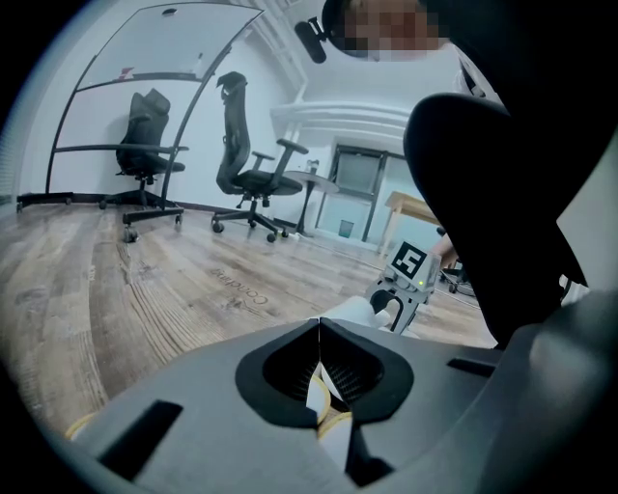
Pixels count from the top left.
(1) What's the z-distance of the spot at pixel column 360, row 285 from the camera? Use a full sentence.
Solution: The camera is separated from the spot at pixel column 360, row 285 by 0.6 m.
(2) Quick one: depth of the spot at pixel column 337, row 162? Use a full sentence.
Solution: As far as I can tell, the spot at pixel column 337, row 162 is 2.4 m from the camera.
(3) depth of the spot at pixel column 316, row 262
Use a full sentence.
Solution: In camera coordinates, the spot at pixel column 316, row 262 has a depth of 0.7 m.
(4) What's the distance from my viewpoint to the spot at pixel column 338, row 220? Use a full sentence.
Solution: The range from the camera to the spot at pixel column 338, row 220 is 2.5 m.
